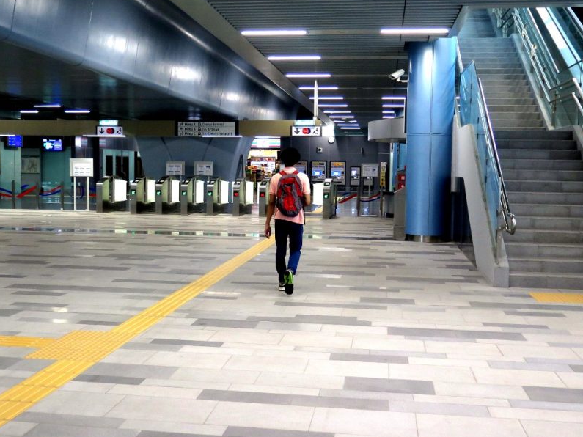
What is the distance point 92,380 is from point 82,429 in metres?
0.81

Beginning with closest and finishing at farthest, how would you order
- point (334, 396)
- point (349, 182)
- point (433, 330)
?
point (334, 396) < point (433, 330) < point (349, 182)

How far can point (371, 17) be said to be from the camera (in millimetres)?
10158

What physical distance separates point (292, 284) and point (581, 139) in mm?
6091

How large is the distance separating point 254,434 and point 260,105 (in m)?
21.7

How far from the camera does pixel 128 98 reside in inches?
618

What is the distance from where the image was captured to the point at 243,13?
976 centimetres

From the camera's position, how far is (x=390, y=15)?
9.96 meters

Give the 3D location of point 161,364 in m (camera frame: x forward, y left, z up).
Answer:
(4.53, 0.91, -1.02)

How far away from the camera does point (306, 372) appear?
442 centimetres

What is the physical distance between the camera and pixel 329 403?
12.5ft

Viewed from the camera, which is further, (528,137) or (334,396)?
(528,137)

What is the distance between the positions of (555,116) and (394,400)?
937 cm

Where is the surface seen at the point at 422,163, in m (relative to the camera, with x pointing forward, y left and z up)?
(12.61, -2.55, 1.06)

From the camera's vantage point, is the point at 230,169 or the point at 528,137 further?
the point at 230,169

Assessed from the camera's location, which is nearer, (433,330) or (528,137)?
(433,330)

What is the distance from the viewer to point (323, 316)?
6.13 meters

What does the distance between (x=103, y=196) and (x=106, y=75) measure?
33.7 ft

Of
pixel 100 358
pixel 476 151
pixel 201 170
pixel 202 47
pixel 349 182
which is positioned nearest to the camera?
pixel 100 358

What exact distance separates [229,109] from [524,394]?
17.0 meters

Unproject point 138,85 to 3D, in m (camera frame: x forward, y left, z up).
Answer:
(13.11, 3.09, 2.70)

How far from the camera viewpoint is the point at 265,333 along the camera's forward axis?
5.44m

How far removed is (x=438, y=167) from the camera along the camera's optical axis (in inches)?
494
